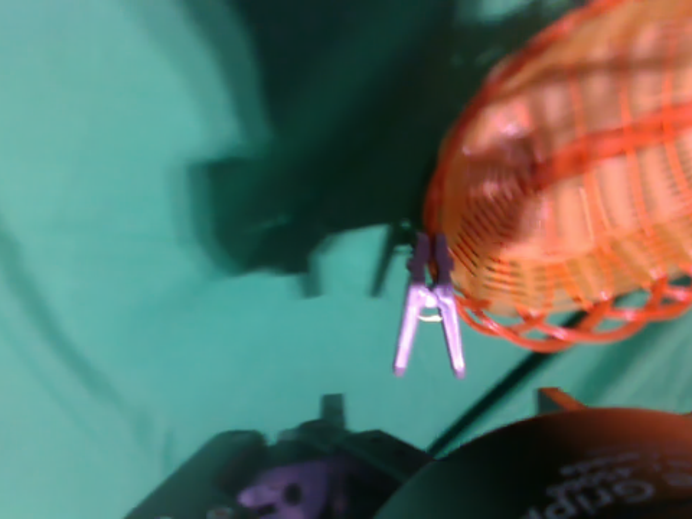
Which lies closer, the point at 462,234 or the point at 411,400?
the point at 462,234

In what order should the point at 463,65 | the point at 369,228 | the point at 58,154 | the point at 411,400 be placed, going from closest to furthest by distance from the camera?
the point at 58,154, the point at 463,65, the point at 369,228, the point at 411,400

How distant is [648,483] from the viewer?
7.9cm

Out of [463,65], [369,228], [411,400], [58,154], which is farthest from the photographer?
[411,400]

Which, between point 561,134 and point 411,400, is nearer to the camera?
point 561,134

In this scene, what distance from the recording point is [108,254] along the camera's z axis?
0.843 ft

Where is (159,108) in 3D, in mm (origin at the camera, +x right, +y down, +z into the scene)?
(-68, -55, 235)

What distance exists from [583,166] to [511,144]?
40 millimetres

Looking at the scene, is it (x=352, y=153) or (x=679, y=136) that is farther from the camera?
(x=679, y=136)

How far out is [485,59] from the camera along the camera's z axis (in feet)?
0.86

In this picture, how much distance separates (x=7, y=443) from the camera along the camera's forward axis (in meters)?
0.29

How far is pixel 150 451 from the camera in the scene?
310mm

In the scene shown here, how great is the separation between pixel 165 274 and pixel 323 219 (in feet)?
0.23

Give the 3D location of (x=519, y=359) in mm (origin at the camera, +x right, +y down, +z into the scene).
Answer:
(92, 53, 347)

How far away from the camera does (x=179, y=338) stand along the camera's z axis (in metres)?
0.28

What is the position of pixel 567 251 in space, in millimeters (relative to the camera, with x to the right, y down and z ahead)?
(101, -4, 302)

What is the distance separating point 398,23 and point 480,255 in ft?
0.34

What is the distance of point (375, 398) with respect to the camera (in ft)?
1.09

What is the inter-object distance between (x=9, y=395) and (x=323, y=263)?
145 millimetres

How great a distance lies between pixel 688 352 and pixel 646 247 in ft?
0.35

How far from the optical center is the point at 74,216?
246 millimetres

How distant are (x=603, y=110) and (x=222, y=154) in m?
0.16

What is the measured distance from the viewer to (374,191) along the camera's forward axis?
276mm
